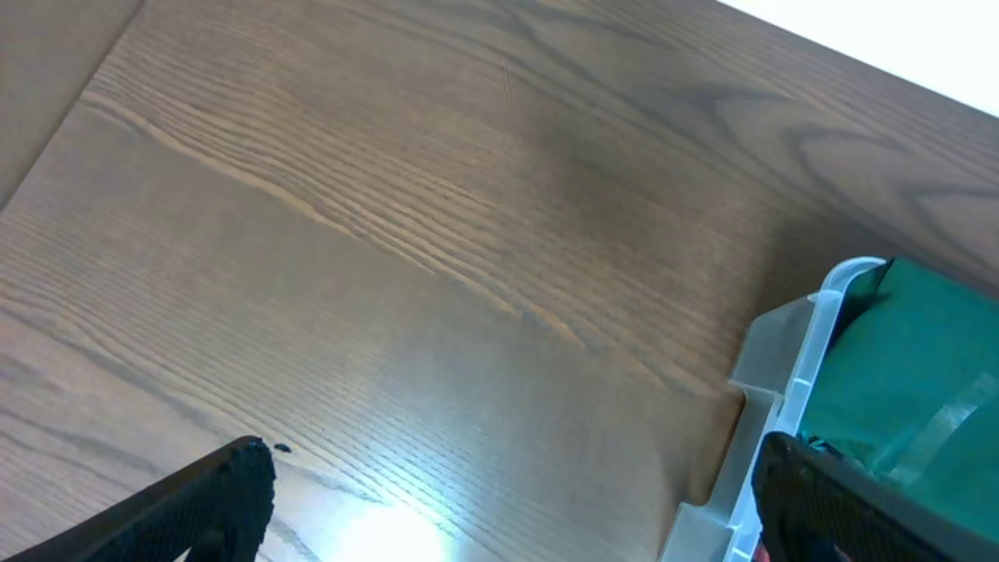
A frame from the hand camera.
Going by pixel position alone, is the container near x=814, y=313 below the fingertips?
no

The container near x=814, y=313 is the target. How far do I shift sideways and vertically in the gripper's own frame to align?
right by 7.3 inches; down by 3.0 inches

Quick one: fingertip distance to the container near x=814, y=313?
10.9 inches

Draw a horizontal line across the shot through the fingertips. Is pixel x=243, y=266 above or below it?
above

